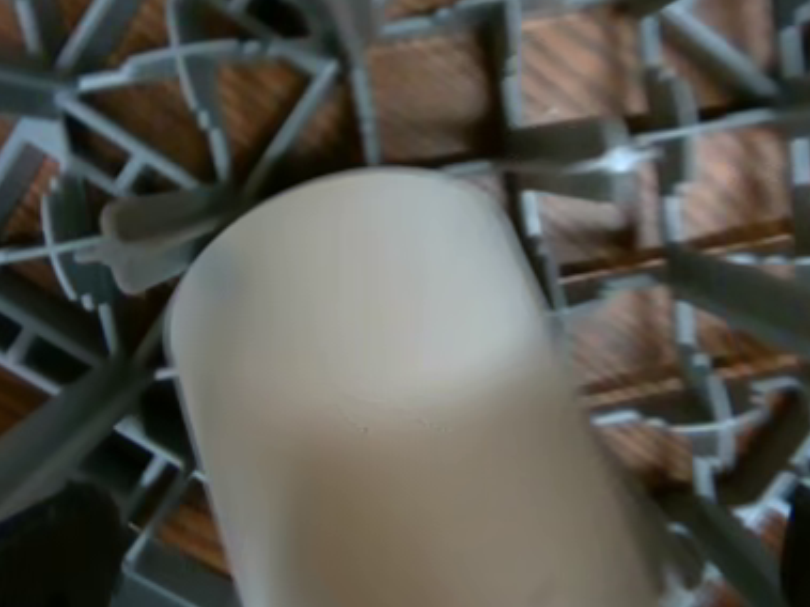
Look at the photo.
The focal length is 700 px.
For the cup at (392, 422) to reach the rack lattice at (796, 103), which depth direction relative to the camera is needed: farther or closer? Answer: farther
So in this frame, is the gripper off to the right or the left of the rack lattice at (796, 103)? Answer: left
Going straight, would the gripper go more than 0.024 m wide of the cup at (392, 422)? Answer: nope
